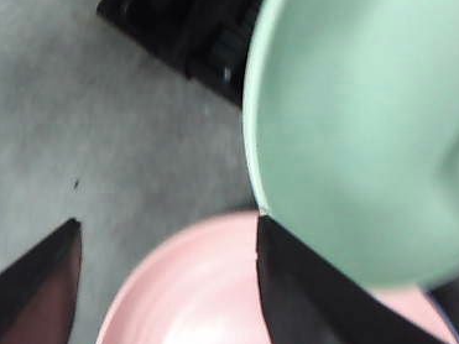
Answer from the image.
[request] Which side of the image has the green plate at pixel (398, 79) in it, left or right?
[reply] Right
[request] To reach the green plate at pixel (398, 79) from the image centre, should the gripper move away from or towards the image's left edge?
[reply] Away from
